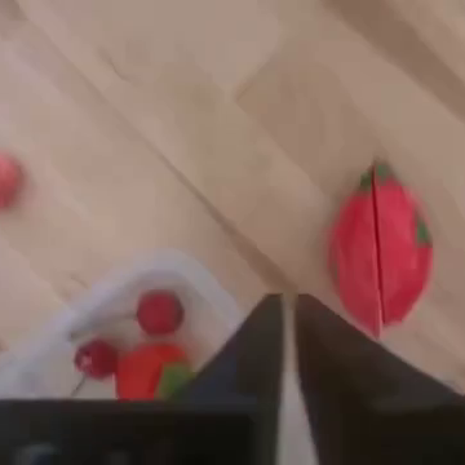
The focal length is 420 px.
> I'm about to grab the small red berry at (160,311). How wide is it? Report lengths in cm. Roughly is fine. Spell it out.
Two centimetres.
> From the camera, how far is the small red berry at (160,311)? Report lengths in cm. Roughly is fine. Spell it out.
Twenty-two centimetres.
